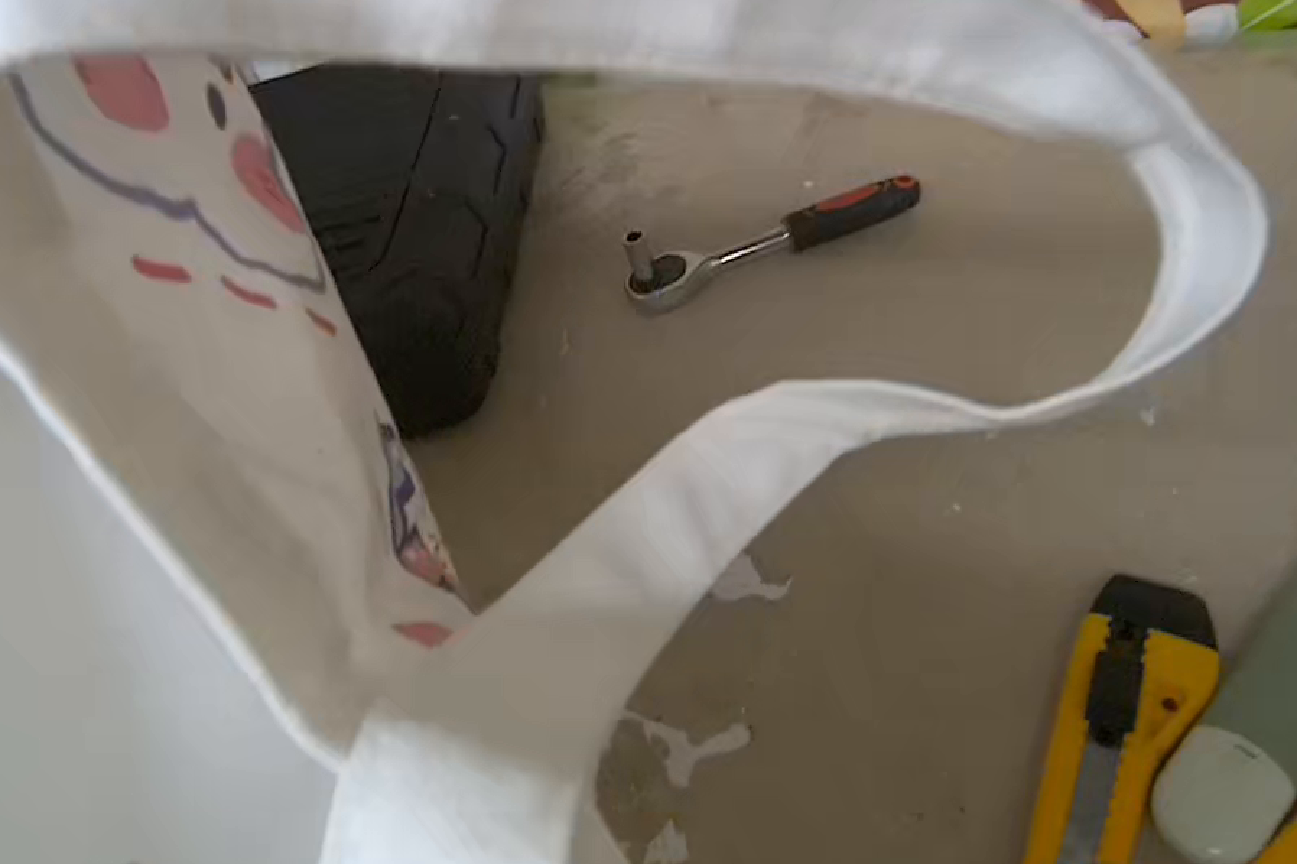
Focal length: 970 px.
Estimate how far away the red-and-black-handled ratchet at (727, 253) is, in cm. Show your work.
Real size ≈ 13.1 cm
Opposite edges: (629, 274), (889, 220)
Apparent size = √((889 − 629)² + (274 − 220)²) = 266 px
Depth = focal length × real size ÷ apparent size = 970 × 13.1 ÷ 266 = 47.8 cm
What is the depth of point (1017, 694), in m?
0.323
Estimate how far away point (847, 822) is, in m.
0.315
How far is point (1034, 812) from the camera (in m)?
0.300
